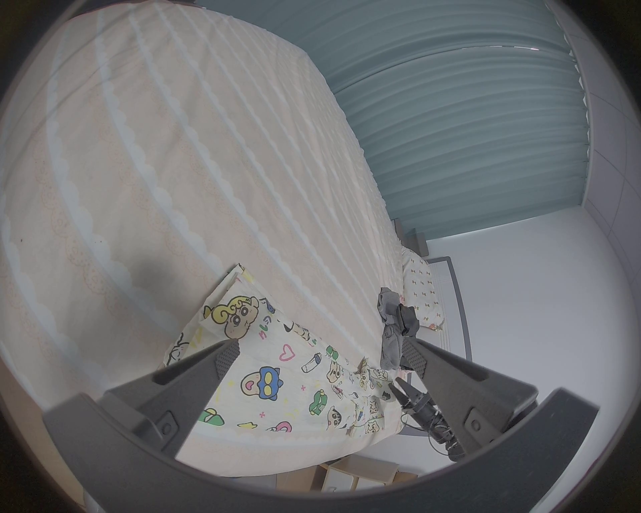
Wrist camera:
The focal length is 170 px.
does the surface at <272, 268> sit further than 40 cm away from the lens no
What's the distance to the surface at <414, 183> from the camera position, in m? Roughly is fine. 1.35 m
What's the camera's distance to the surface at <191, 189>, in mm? 159 mm
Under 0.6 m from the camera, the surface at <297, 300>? yes
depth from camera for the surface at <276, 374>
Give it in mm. 181 mm
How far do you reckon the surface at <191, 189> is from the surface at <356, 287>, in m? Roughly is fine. 0.43 m
